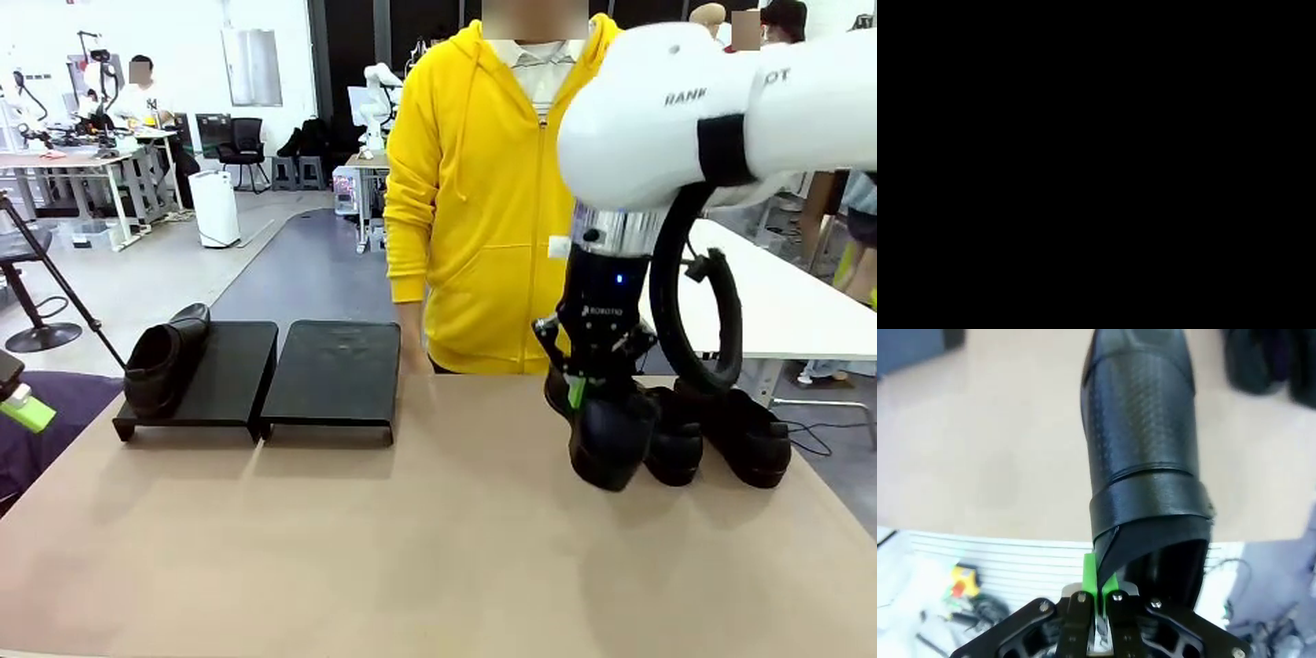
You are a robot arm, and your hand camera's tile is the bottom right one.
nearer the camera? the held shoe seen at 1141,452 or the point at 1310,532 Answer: Looks like the held shoe seen at 1141,452.
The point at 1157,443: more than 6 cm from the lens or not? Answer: Yes.
